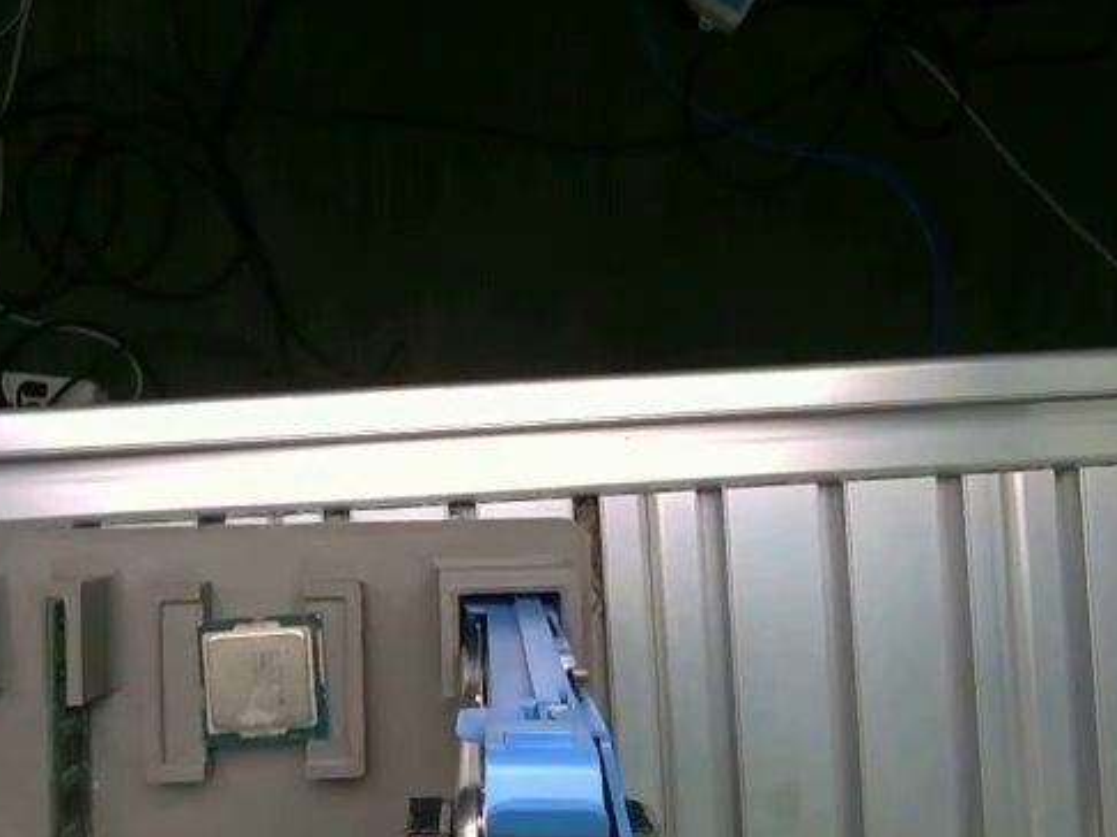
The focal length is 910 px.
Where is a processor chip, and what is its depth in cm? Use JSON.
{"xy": [260, 663], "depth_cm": 26.1}
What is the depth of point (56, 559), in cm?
26.9
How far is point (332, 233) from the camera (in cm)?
112.6
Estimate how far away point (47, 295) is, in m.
1.117
